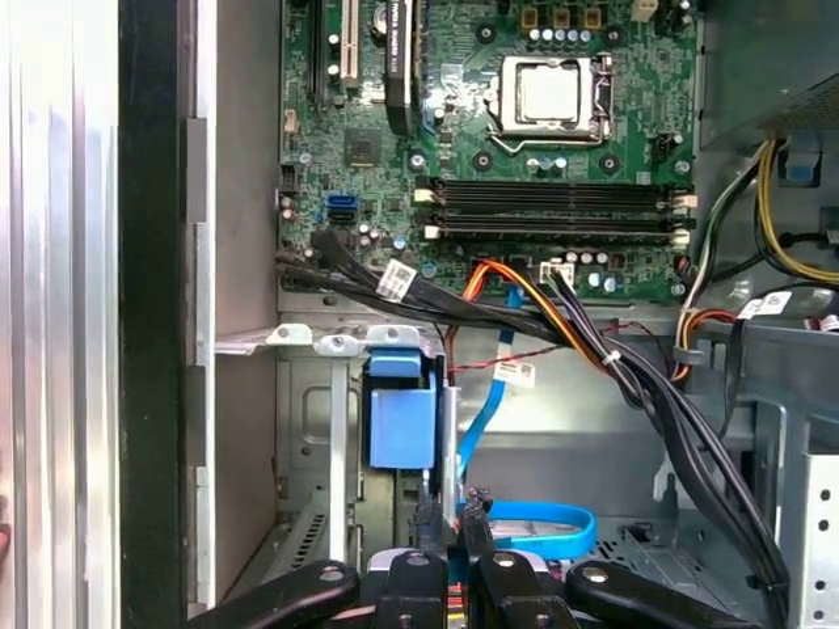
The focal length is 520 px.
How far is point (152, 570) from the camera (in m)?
0.16
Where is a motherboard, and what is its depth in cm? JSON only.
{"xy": [462, 131], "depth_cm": 30.5}
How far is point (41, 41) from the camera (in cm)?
32.4
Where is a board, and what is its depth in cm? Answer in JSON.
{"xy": [653, 79], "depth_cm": 30.3}
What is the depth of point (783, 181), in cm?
31.5
